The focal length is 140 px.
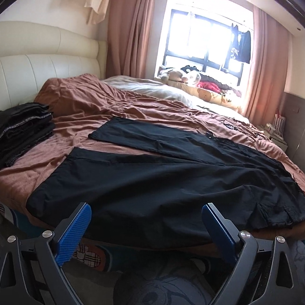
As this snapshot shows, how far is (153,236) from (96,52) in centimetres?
178.4

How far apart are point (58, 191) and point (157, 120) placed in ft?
1.79

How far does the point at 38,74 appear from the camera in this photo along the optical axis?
0.59 m

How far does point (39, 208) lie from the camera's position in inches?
6.96

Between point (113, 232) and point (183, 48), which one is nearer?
point (113, 232)

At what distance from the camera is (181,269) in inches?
6.57

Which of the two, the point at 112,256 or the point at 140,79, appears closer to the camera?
the point at 112,256

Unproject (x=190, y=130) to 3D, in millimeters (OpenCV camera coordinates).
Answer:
(184, -107, 677)

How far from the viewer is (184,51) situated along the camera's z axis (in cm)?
204.9

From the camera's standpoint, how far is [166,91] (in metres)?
1.15

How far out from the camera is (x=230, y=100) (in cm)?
163.7

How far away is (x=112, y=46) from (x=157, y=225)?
5.811ft

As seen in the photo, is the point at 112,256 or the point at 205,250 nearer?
the point at 205,250

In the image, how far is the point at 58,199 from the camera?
0.671 feet

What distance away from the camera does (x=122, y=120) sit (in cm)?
62.3

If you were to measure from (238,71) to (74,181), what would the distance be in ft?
9.94

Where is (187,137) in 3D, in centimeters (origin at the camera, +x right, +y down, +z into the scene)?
(14.1, -6.3, 57.8)
